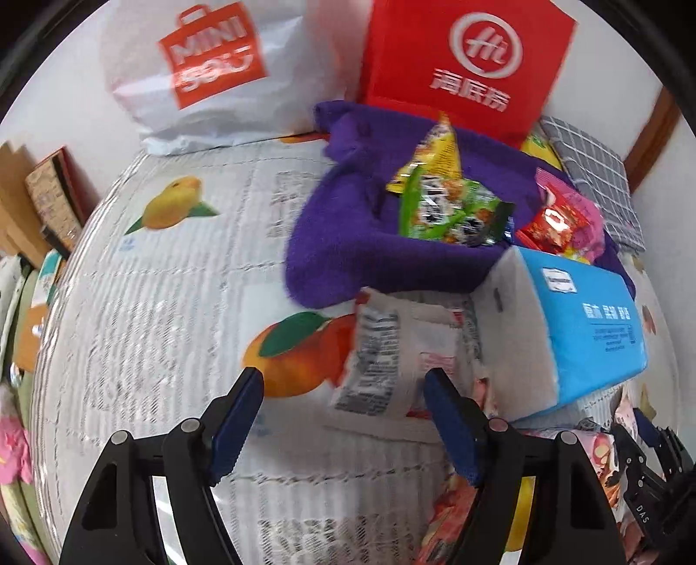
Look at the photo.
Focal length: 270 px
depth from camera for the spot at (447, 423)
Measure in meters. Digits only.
0.087

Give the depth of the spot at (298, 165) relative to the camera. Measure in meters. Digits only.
0.212

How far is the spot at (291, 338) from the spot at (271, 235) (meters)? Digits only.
0.075

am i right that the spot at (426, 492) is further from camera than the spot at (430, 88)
no

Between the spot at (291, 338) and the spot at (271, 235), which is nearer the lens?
spot at (291, 338)

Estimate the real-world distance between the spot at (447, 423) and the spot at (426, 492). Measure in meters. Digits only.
0.057

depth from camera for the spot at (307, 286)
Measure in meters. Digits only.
0.141

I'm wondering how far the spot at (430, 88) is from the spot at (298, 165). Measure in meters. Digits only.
0.174

